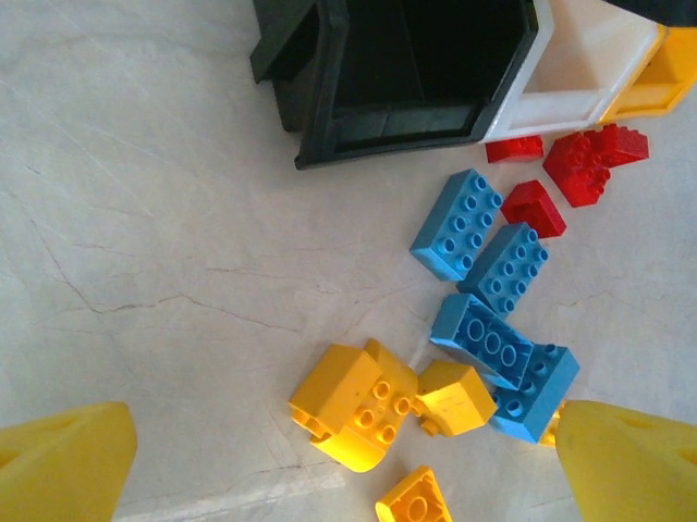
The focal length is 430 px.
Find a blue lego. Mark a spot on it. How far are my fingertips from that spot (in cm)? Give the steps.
Where the fingertips would meet: pixel (345, 424), depth ~ 9.3 cm
Blue lego: pixel (449, 241), depth ~ 24.5 cm
Ahead = object depth - fingertip depth = 24.5 - 9.3 = 15.2 cm
Right of the fingertips ~ 6.0 cm
Down from the fingertips ~ -4.7 cm
Straight-line distance = sqrt(ahead**2 + right**2 + down**2) = sqrt(15.2**2 + 6.0**2 + (-4.7)**2) = 17.0 cm
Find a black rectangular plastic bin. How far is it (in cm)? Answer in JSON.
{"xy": [376, 76], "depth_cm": 25.2}
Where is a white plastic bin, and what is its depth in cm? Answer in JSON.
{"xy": [599, 44], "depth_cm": 28.8}
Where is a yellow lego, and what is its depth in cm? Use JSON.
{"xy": [415, 500], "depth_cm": 22.3}
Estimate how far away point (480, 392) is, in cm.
23.4
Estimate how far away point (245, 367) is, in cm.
20.3
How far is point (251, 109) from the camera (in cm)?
21.4
